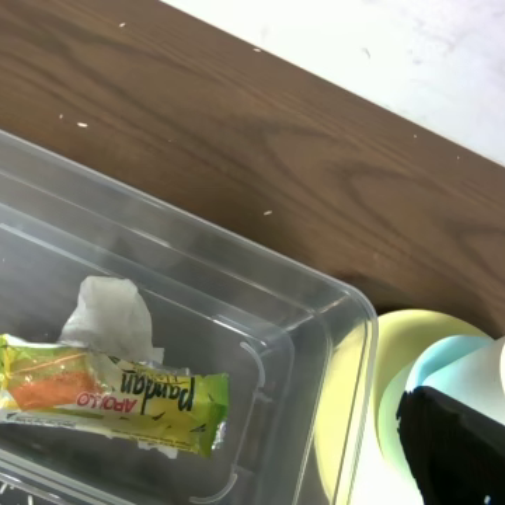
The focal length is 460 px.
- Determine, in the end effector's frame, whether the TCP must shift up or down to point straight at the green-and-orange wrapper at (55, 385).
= down
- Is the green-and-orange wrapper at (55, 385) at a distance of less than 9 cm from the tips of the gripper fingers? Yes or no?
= no
